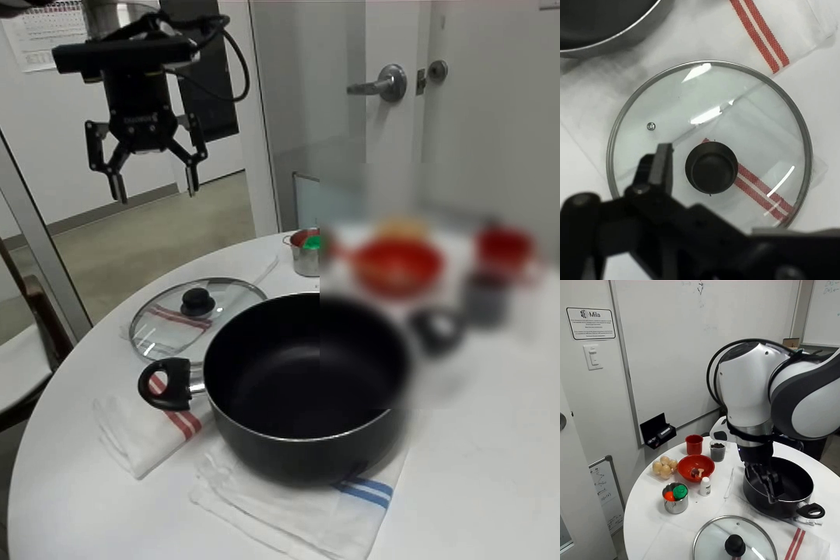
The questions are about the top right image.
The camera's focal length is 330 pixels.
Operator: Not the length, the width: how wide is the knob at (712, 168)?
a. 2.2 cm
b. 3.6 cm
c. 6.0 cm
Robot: c. 6.0 cm
